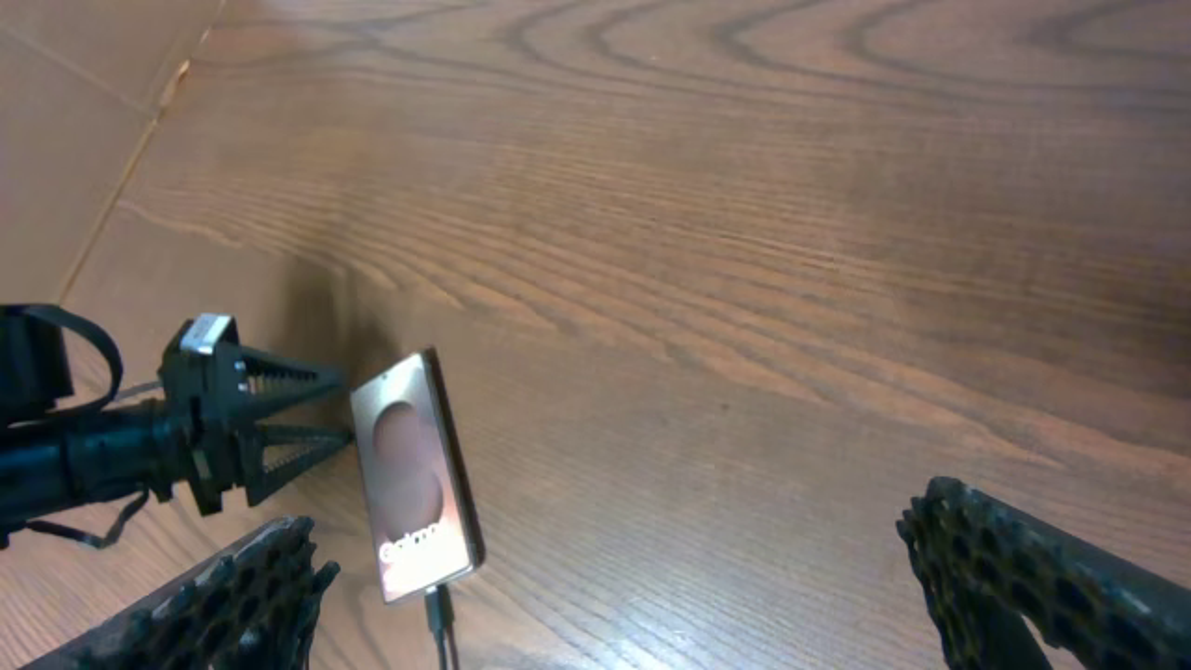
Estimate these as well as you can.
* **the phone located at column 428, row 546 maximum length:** 0.159 meters
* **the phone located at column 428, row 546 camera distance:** 0.398 meters
